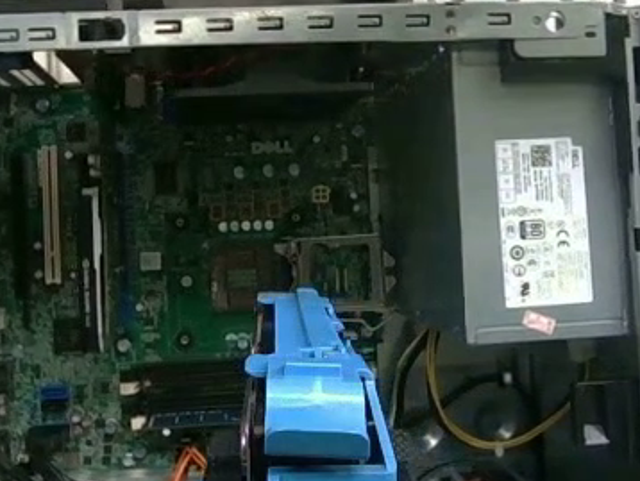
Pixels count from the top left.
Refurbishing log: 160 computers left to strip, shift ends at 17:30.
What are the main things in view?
Motherboard, power supply, blue plastic bracket, cables, metal rail

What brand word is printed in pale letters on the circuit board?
Dell

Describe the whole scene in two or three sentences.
The photo looks down into an open desktop computer case, with a green circuit board on the left and a grey metal box with a white label on the right. A bright blue plastic part sticks up from the bottom centre. Cables run along the lower part of the case, and a metal rail crosses the top.

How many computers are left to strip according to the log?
There are 160 computers left to strip.

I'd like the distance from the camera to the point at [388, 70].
0.377 m

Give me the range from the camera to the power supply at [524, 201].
0.338 m

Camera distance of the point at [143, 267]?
0.446 m

